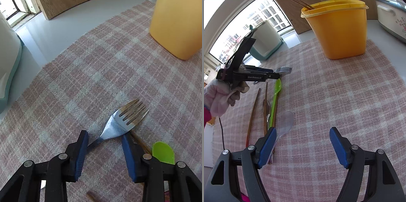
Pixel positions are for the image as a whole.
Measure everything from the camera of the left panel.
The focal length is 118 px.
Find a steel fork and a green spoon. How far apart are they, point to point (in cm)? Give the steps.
Steel fork: at (122, 121), depth: about 12.0 cm
Green spoon: at (163, 152), depth: about 10.4 cm
Offset in the image plane: about 5.4 cm
Depth offset = 12.0 - 10.4 = 1.6 cm
Total distance = sqrt(offset in the image plane^2 + depth offset^2) = sqrt(5.4^2 + 1.6^2) = 5.6 cm
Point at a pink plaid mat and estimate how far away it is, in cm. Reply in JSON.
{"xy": [103, 60], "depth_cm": 15.1}
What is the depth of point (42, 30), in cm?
17.8
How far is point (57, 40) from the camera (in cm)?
16.6
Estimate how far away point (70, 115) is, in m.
0.13
